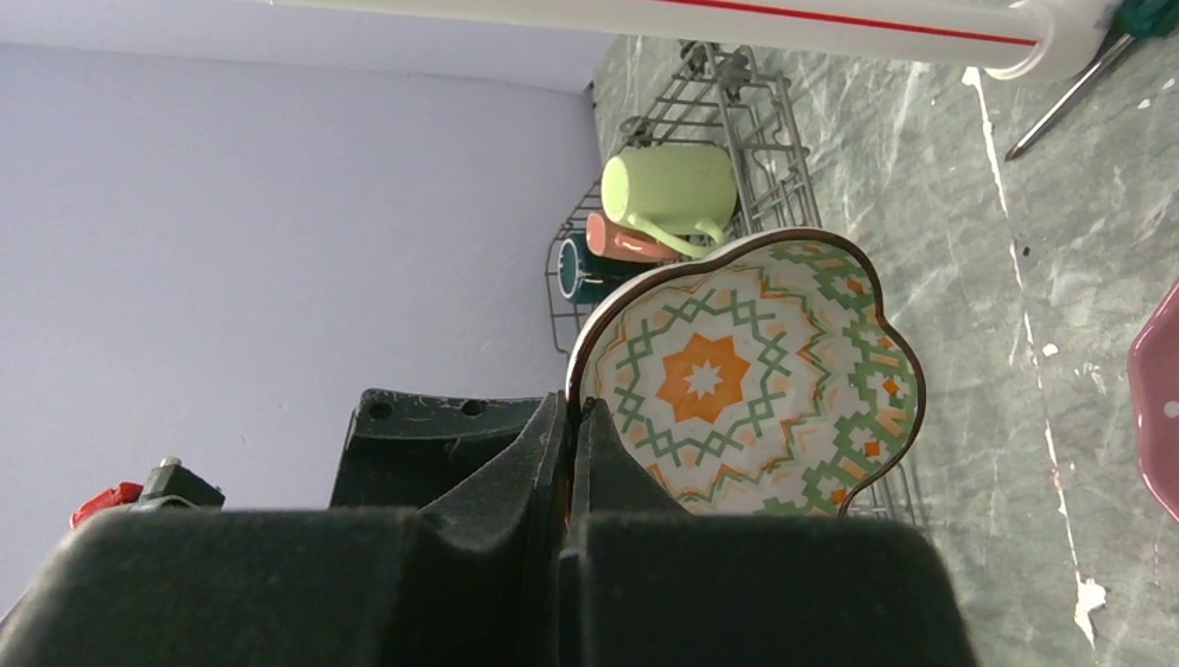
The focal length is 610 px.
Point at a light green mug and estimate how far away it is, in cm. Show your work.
Pixel: (669, 186)
Opposite edges: (602, 201), (736, 201)
Size in pixels = 736 - 602 = 134 px
True size ~ 11.9 cm
Depth = focal length * true size / size in pixels = 610 * 11.9 / 134 = 54.2 cm
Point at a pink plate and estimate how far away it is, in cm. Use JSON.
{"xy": [1147, 357], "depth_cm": 23.7}
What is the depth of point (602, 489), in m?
0.085
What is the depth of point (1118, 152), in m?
0.281
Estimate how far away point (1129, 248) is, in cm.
28.0
